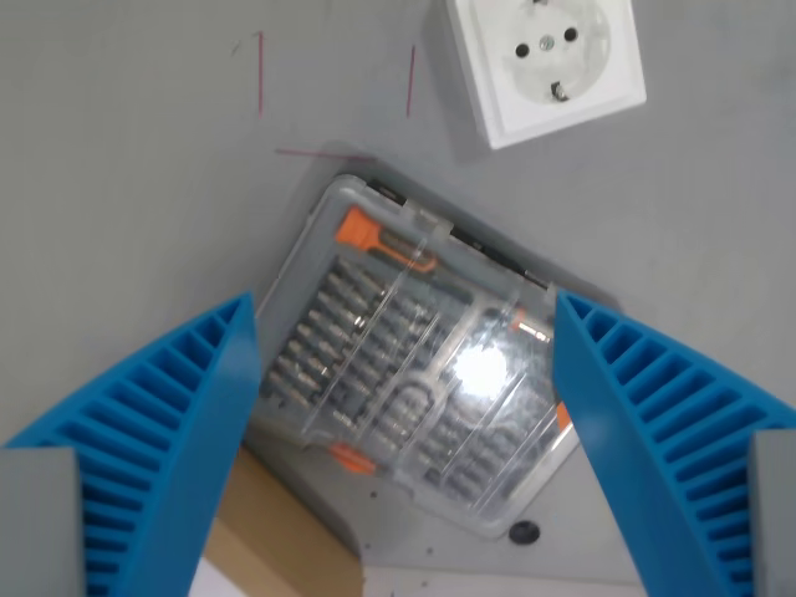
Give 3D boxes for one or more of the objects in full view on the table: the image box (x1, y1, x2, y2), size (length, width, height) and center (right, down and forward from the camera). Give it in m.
- screwdriver bit set case: [251, 175, 577, 536], [0.168, 0.136, 0.022], [0.014, 0.034, 0.374] m

